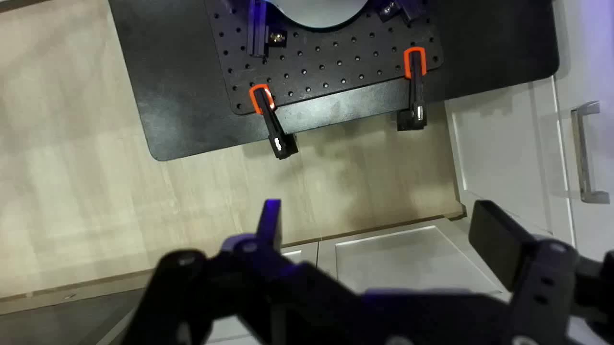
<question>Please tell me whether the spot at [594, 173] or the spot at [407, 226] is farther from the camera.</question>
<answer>The spot at [407, 226]</answer>
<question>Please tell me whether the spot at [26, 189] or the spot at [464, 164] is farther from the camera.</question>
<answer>The spot at [26, 189]</answer>
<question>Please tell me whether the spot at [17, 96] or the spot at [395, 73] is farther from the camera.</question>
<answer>The spot at [17, 96]</answer>
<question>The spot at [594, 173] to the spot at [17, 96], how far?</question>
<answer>1734 millimetres</answer>
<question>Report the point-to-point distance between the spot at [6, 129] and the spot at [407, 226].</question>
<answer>1531 millimetres</answer>
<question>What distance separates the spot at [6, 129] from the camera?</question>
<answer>1342 millimetres</answer>
